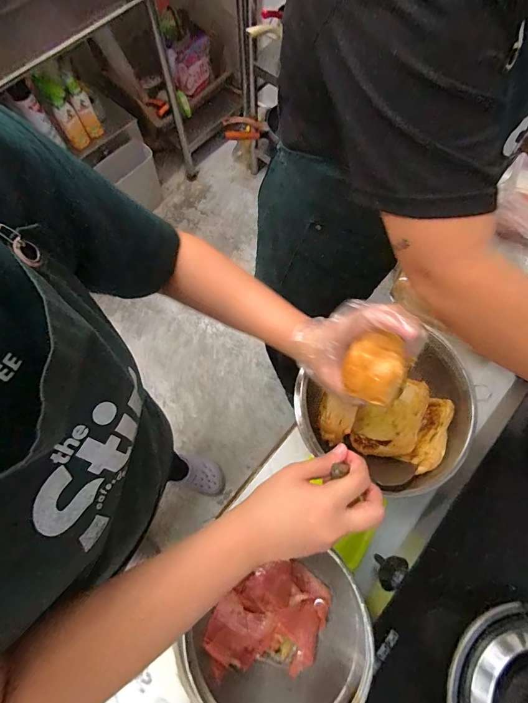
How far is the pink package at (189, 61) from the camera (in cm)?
142.1
